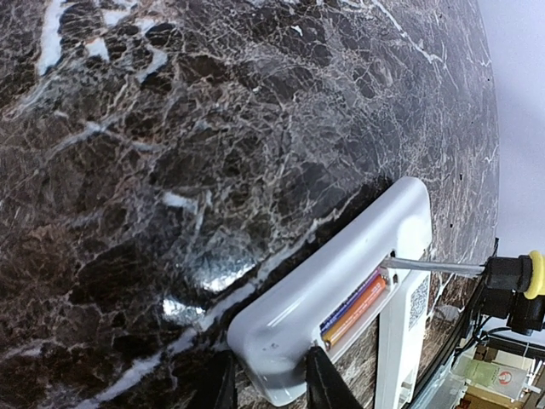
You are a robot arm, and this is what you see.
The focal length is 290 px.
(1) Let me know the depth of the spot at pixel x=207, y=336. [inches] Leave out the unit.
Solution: 3.6
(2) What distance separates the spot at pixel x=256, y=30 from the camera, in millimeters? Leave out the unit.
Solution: 91
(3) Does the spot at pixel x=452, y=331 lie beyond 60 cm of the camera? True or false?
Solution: False
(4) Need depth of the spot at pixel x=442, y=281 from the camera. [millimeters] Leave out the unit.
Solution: 248
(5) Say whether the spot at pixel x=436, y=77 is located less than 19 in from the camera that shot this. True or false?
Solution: True
